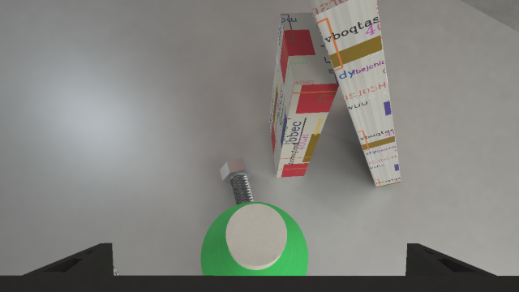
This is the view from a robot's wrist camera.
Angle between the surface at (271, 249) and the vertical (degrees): 90°
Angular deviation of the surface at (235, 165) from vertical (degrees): 89°
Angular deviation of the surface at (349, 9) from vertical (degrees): 0°
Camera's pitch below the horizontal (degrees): 59°
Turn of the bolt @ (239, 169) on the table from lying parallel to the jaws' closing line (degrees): 74°
